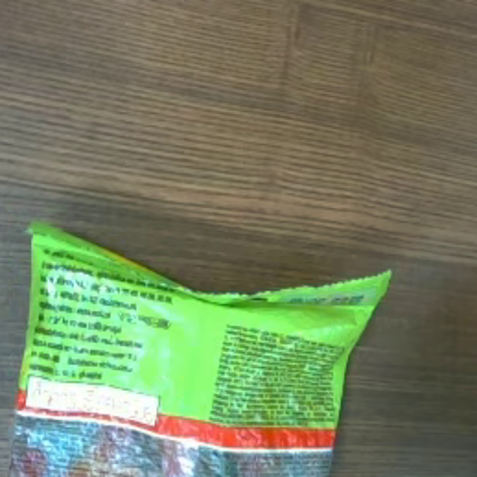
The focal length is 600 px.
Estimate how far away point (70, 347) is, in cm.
22.4
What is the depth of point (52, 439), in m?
0.23
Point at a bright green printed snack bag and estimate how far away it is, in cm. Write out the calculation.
Pixel: (181, 380)
Opposite edges: (15, 423), (330, 459)
Span in pixels = sqrt((330 - 15)^2 + (459 - 423)^2) = 317 px
Physical span: about 12.7 cm
Depth = focal length * physical span / span in pixels = 600 * 12.7 / 317 = 24.0 cm
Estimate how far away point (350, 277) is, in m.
0.28
